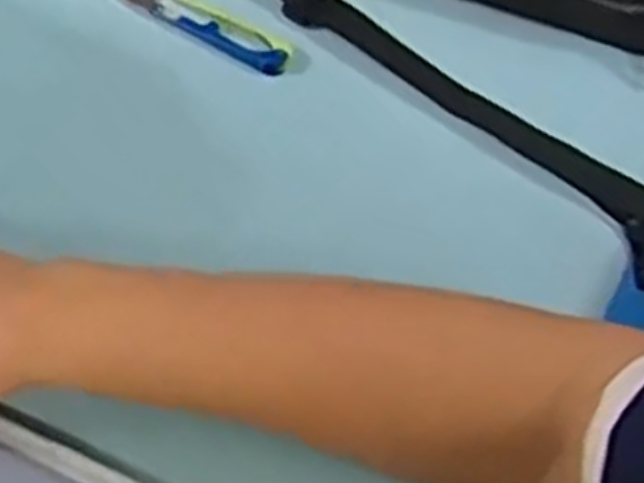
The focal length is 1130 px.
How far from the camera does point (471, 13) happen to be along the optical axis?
24.57 inches

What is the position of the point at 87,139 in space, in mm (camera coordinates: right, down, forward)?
(-113, -50, 536)

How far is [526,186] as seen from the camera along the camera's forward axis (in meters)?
0.56

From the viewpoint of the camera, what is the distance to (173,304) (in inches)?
15.74

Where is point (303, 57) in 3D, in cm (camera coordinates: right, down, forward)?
(-1.0, -9.7, 58.5)

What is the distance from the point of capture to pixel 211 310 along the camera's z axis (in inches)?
15.60

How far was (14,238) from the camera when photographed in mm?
512

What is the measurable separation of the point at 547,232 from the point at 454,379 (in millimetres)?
187

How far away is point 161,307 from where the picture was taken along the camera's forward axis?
398 millimetres

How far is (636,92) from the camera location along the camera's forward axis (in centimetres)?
59.8

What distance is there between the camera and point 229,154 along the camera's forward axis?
559 millimetres

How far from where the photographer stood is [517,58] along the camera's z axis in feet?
2.00

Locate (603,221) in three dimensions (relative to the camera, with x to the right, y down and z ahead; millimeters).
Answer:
(133, -11, 546)
